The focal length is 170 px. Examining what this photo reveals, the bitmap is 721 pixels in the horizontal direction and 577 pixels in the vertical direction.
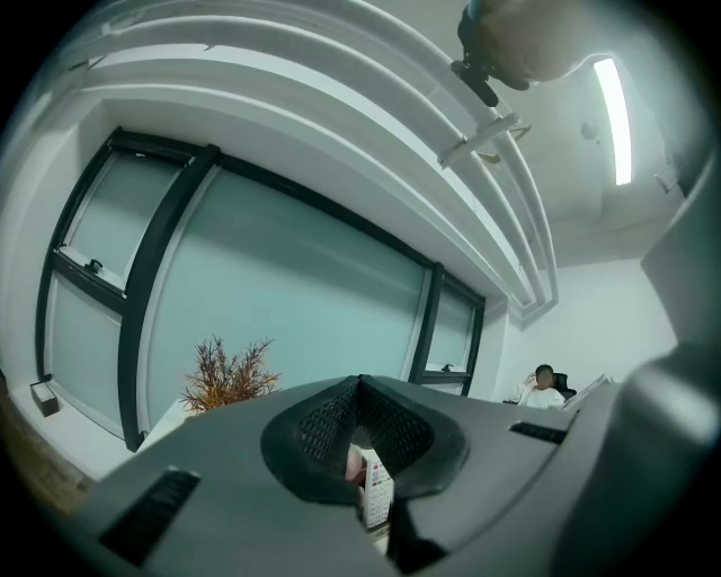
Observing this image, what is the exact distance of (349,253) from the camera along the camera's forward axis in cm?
102.4

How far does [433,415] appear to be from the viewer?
0.061 meters

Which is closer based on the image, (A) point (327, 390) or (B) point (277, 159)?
(A) point (327, 390)

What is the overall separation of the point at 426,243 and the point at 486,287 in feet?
2.937

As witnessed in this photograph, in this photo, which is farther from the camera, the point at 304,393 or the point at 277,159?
the point at 277,159

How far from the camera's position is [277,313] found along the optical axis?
80.6 cm

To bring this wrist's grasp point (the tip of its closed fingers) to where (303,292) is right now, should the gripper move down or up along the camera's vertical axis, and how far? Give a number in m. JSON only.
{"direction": "up", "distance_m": 0.045}

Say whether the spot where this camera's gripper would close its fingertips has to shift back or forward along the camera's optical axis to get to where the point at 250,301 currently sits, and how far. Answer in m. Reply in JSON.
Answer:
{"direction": "forward", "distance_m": 0.638}

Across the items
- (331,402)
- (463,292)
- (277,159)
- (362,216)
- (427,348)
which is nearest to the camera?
(331,402)

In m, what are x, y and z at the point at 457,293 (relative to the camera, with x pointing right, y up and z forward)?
(0.952, -0.027, 1.502)

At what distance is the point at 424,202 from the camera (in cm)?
86.9

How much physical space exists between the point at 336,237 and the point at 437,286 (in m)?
0.848

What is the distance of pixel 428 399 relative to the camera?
0.247 feet

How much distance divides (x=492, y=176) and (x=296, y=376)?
1540 millimetres

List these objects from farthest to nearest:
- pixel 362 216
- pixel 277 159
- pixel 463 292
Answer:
1. pixel 463 292
2. pixel 362 216
3. pixel 277 159

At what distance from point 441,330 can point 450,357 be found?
0.328 metres

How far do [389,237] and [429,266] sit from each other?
445 millimetres

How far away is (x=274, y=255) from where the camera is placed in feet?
2.673

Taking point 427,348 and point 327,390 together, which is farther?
point 427,348

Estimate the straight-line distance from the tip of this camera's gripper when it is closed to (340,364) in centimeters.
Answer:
92.5

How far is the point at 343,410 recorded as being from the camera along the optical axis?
0.087 m

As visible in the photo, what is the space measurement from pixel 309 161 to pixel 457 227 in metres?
1.042

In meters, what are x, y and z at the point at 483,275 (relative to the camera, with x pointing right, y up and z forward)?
(1.035, 0.127, 1.223)

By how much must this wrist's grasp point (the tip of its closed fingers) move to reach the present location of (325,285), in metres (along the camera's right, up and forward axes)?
(-0.197, 0.082, 0.827)

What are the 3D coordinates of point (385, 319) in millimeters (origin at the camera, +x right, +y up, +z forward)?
(180, -193, 1119)

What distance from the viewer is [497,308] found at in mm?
1522

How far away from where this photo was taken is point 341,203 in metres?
0.915
